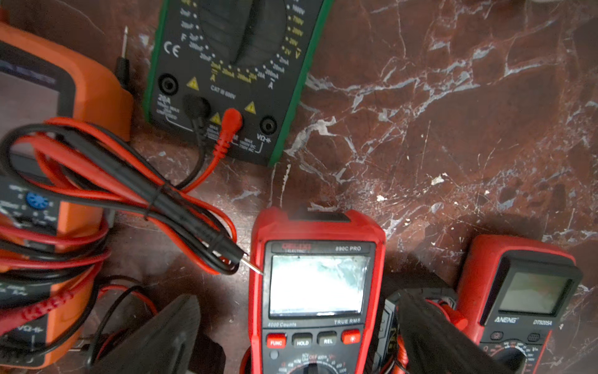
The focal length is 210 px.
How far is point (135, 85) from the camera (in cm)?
12.9
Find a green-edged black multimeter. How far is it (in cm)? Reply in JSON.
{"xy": [233, 51], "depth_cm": 10.8}
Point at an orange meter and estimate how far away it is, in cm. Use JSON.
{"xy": [53, 83], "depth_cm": 9.0}
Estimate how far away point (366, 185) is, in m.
0.166
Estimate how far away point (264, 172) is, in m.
0.153
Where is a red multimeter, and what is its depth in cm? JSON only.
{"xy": [318, 253], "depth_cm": 11.9}
